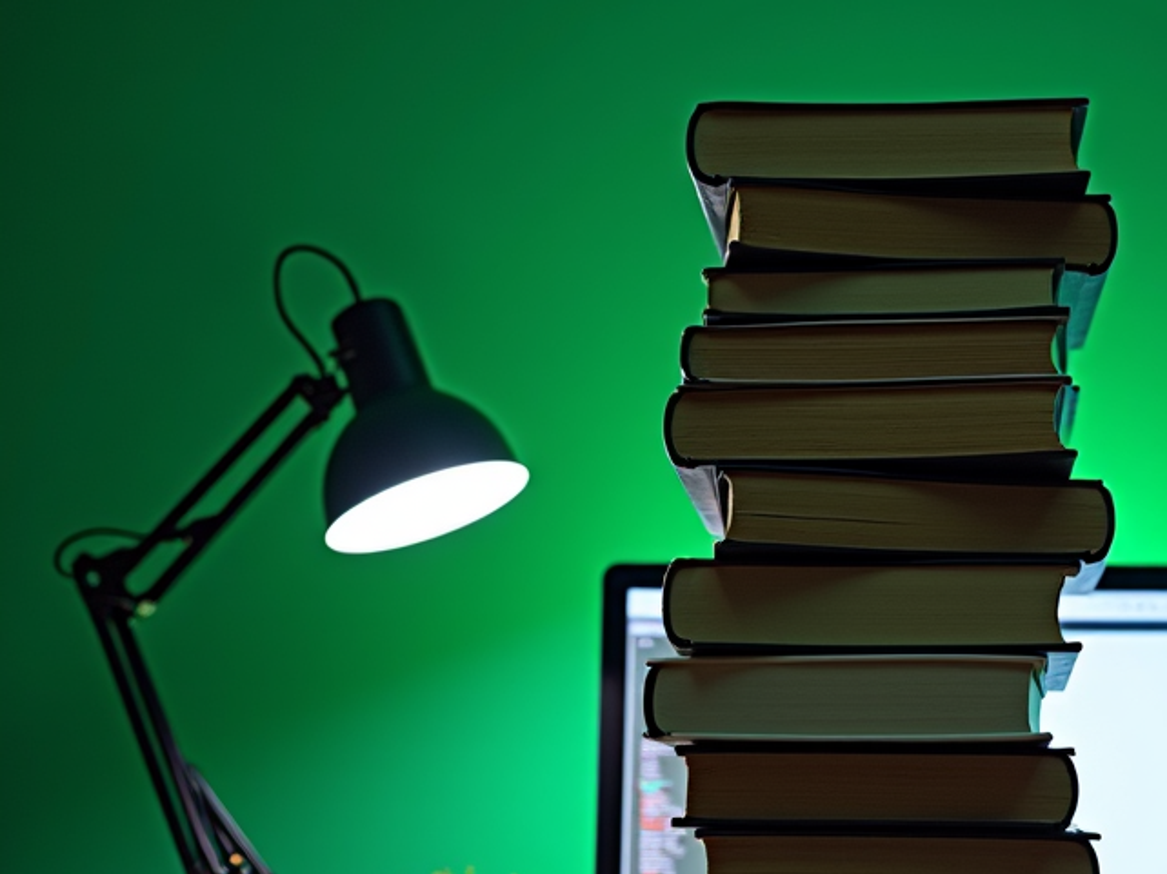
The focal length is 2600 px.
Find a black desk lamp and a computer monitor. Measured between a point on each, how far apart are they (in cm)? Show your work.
Black desk lamp: at (366, 513), depth ≈ 212.0 cm
Computer monitor: at (1126, 760), depth ≈ 213.8 cm
Offset across the image ≈ 65.2 cm
Depth offset = 213.8 - 212.0 = 1.8 cm
Distance = sqrt(offset across the image^2 + depth offset^2) = sqrt(65.2^2 + 1.8^2) = 65.2 cm
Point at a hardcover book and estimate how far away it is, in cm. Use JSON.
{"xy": [878, 784], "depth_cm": 156.2}
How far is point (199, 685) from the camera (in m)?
2.320
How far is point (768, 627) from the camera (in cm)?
156.2
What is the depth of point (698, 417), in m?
1.563
